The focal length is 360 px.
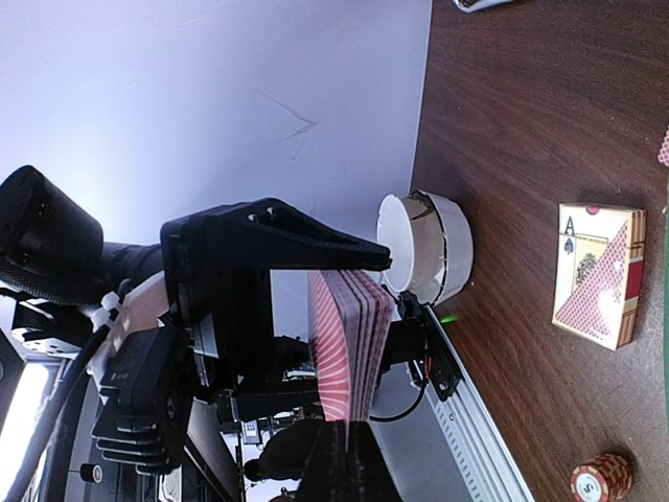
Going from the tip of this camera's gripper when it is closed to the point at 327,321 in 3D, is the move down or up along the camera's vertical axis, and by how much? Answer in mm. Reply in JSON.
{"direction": "up", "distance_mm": 26}

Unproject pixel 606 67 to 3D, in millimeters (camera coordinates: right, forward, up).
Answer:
(183, 173, 124)

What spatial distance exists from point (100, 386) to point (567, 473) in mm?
343

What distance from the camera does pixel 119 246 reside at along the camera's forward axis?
0.640 feet

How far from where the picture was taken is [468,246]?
0.37 m

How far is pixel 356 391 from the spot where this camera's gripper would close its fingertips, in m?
0.02

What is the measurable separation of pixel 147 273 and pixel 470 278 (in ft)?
1.10

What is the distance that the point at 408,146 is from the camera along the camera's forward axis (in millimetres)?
548

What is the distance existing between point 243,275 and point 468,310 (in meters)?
0.30

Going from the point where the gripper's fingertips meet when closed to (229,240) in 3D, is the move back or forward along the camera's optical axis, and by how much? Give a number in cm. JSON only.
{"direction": "forward", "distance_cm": 5.5}

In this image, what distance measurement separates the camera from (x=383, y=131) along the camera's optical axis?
52.8 cm

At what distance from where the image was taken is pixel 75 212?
15.4 centimetres

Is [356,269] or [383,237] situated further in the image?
[383,237]

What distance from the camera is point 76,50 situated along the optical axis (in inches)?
14.16

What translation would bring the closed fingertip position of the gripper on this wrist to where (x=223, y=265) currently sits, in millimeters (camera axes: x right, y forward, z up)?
(-53, 58, 47)

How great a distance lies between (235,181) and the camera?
0.54 m

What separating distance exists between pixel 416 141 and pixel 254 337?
39.7 centimetres

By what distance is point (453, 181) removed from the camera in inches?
16.12

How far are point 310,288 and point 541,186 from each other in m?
0.21

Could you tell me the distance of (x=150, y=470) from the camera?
84mm

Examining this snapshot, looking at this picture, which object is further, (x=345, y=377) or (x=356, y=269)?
(x=356, y=269)

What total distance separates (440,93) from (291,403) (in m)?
0.39

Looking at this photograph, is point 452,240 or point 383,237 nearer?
point 452,240

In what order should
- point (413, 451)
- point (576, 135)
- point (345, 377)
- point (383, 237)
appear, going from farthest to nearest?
point (413, 451), point (383, 237), point (576, 135), point (345, 377)

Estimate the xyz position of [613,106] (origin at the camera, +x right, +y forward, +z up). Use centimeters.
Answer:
(18.4, 17.7, 9.6)

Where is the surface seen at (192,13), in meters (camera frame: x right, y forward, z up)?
(-0.200, 0.381, 0.319)

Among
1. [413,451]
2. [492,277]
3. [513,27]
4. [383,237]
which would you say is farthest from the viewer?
[413,451]
